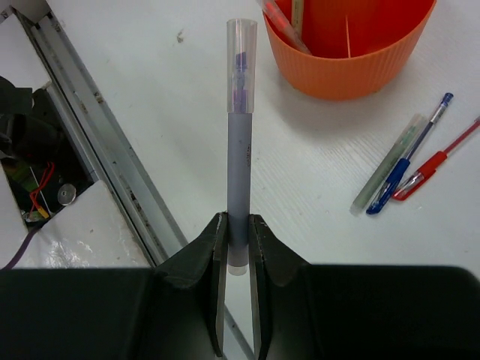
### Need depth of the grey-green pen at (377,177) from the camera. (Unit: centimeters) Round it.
29cm or so.

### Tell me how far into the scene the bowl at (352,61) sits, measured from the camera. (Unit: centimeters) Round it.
Approximately 24cm.

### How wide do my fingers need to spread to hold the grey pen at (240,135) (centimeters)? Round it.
I'd put it at 1cm.

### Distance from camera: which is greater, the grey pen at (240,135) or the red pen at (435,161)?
The red pen is deeper.

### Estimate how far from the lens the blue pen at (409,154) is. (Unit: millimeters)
Its depth is about 294mm.

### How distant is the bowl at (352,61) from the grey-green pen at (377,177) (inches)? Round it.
About 5in apart.

